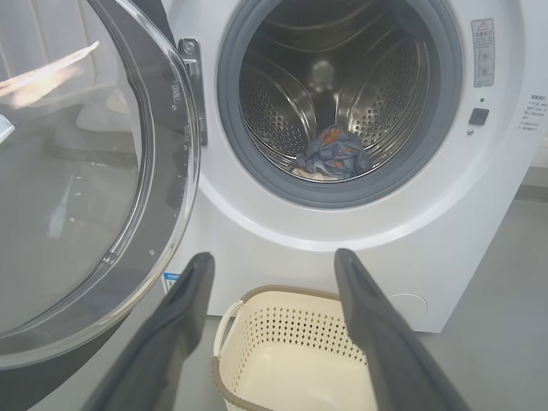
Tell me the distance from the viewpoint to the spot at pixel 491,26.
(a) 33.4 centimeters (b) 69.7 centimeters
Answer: (a)
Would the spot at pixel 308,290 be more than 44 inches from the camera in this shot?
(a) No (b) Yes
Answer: (a)
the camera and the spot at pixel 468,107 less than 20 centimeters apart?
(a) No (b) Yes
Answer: (a)
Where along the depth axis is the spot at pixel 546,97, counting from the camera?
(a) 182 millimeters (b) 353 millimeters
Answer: (b)
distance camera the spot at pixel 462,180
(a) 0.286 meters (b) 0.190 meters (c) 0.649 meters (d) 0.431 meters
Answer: (d)
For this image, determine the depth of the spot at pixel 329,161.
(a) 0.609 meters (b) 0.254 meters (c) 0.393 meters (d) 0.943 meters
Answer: (a)
